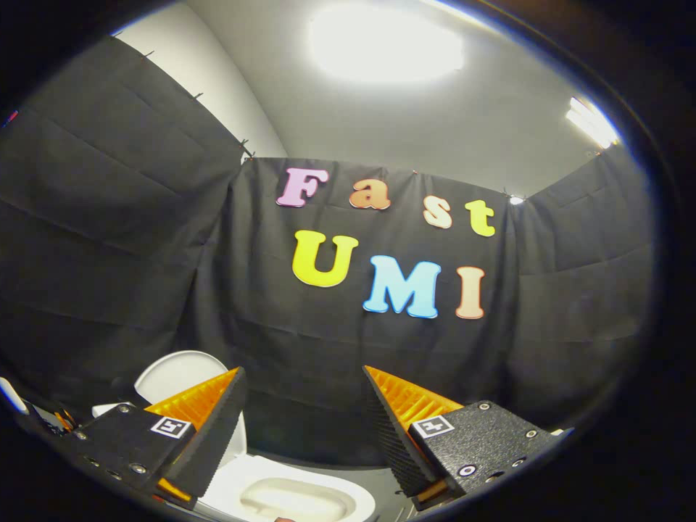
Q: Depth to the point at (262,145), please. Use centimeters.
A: 238.8 centimeters.
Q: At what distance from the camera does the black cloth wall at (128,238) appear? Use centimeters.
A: 66.4 centimeters.
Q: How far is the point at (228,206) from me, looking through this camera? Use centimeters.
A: 124.1 centimeters.
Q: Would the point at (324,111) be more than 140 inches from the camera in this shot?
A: No.
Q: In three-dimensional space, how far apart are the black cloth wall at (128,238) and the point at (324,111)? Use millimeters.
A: 2524 millimeters.
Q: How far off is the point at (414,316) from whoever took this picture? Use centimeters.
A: 105.4 centimeters.
